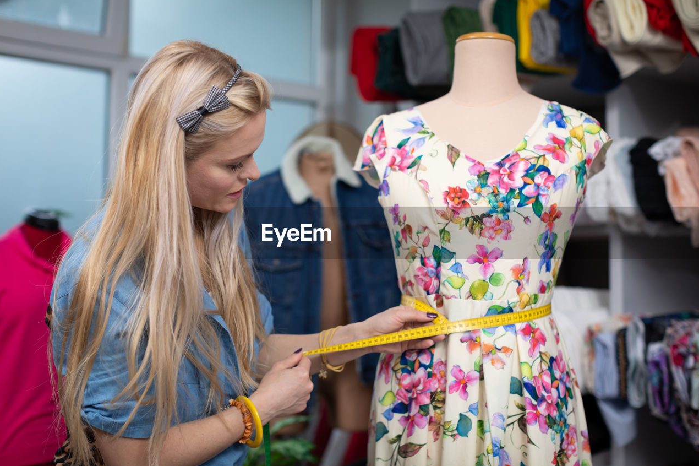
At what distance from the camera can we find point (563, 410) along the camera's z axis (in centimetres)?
117

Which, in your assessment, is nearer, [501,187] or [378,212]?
[501,187]

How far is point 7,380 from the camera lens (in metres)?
1.77

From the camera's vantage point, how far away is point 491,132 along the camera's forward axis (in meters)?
1.24

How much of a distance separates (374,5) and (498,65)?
2.26 metres

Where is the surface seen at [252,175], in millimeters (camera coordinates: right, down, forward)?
(-185, -109, 1090)

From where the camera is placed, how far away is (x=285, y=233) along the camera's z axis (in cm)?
231

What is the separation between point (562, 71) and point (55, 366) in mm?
1858

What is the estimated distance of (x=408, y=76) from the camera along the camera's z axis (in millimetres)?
2310

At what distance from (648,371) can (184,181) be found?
5.15ft

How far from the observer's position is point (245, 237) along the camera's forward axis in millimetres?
1341

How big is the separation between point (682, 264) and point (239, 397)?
72.9 inches

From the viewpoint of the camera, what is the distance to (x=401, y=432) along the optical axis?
122cm

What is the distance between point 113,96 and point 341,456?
199 cm

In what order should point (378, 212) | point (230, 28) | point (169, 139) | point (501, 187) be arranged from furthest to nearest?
point (230, 28)
point (378, 212)
point (501, 187)
point (169, 139)

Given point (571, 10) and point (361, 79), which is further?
point (361, 79)

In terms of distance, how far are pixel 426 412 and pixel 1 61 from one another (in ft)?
7.45

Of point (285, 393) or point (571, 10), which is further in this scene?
point (571, 10)

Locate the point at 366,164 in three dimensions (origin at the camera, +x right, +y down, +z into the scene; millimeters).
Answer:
(40, -158, 1322)

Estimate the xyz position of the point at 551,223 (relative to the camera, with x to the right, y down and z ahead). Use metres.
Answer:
(0.41, -0.02, 1.18)

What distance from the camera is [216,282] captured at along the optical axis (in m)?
1.18

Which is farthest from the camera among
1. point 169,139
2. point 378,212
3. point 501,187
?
point 378,212

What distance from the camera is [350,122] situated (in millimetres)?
3506
